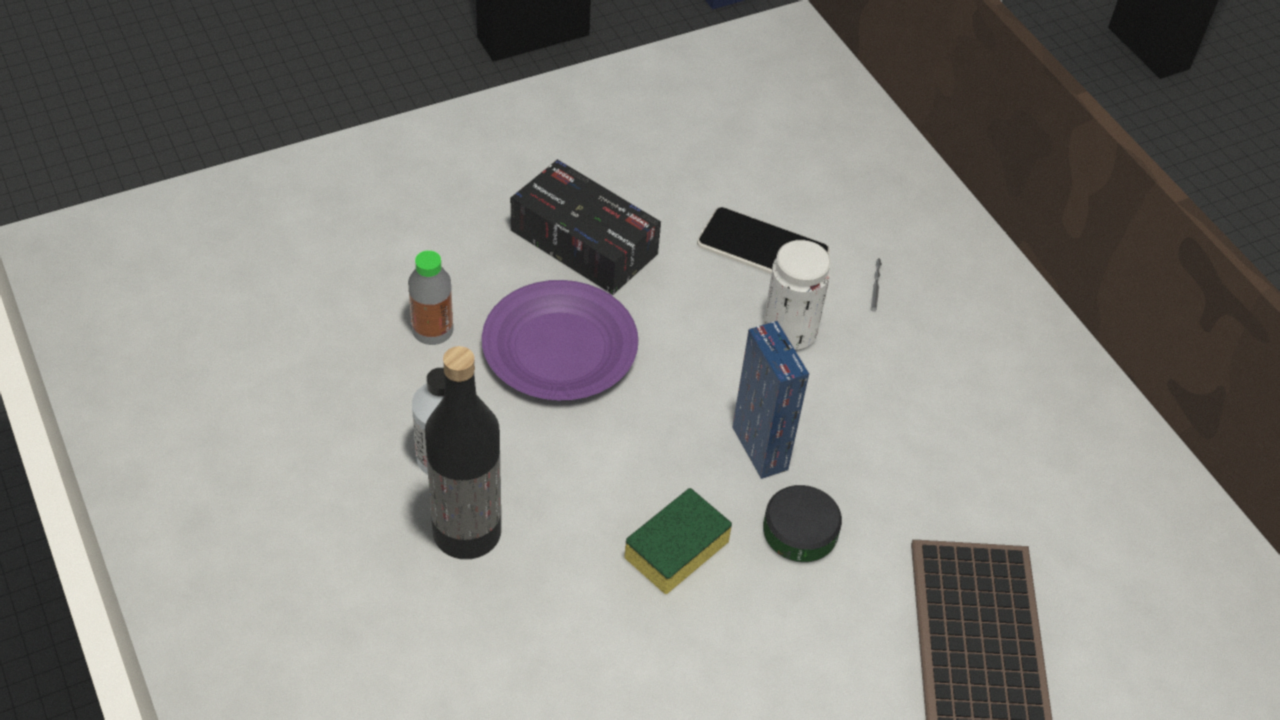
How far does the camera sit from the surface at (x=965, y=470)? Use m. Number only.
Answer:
1.9
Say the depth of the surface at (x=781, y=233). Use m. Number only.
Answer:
2.1
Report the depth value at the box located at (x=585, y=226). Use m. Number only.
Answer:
2.0
